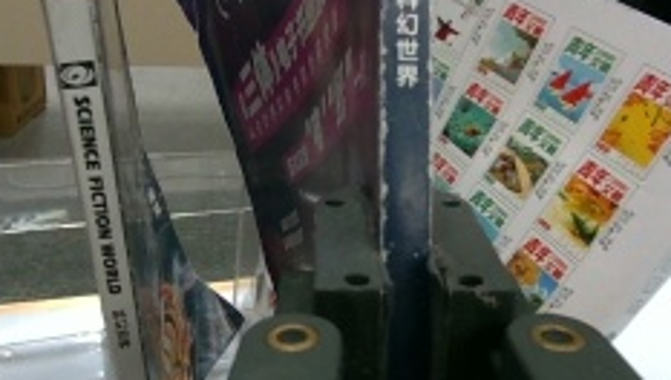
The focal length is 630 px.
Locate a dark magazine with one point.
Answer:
(364, 61)

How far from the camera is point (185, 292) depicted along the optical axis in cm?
34.9

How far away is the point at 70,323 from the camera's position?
387 mm

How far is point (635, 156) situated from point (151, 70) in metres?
2.223

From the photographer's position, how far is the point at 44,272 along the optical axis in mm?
1326

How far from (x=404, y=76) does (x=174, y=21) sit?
1460mm

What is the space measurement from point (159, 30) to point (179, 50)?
0.069 metres

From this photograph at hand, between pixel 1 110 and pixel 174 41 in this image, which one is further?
pixel 1 110

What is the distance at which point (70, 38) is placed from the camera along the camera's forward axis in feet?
0.337

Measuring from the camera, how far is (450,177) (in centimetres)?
27.6

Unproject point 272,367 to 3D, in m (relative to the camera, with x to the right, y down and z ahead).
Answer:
(-0.007, 0.019, 0.066)

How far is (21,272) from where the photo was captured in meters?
1.314

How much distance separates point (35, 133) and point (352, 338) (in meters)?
1.917

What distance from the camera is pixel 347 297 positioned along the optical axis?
0.078m

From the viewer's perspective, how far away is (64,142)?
177.3 cm

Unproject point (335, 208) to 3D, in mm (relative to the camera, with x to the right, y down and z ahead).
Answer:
(0, 3, 103)

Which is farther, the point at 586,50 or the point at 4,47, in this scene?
the point at 4,47

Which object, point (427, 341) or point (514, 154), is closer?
point (427, 341)

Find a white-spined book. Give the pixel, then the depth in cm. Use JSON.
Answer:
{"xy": [87, 179], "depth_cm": 11.8}
